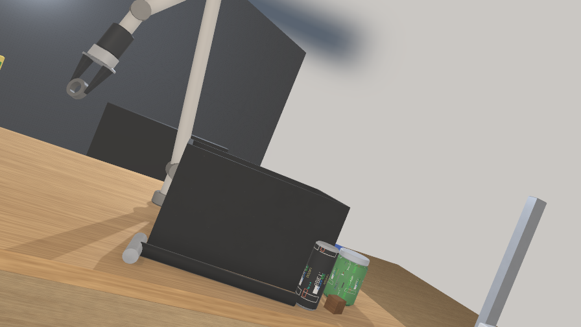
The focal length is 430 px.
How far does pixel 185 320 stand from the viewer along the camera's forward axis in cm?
208.0

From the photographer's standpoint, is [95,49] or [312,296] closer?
[312,296]

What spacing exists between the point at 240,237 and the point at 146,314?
1329mm

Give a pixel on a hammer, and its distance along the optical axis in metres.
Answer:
(203, 270), 0.797 metres

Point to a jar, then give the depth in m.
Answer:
(347,276), 0.989 m

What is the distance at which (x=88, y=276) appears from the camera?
645 mm

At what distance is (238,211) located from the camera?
2.953ft

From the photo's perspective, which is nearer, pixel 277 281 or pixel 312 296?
pixel 312 296

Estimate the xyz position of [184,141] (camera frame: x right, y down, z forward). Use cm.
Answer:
(-30.7, -6.3, 123.8)

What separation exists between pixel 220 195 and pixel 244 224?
0.08 m

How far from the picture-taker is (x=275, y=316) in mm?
783

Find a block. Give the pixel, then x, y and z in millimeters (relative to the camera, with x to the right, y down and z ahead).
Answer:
(334, 304), at (94, 299, 907)

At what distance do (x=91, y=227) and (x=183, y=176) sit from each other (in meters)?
0.20

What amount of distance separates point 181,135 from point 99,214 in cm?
37.2

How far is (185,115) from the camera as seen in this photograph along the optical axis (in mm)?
1228

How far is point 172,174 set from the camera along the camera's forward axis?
1.23 metres

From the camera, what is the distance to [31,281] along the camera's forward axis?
185.9 cm

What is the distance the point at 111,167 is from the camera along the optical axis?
152.9 centimetres

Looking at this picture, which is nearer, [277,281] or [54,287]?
[277,281]

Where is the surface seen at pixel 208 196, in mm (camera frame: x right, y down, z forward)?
(-170, 68, 884)
